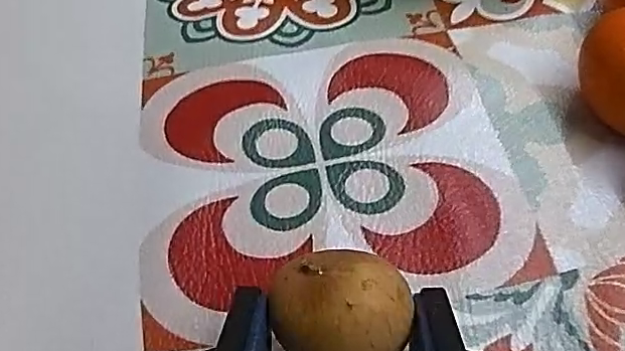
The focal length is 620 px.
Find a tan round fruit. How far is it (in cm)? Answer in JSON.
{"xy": [340, 316], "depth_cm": 10.8}
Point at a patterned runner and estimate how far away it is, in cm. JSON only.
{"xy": [347, 170], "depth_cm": 16.2}
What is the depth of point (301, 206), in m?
0.155
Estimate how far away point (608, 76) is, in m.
0.153
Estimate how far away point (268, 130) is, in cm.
17.2
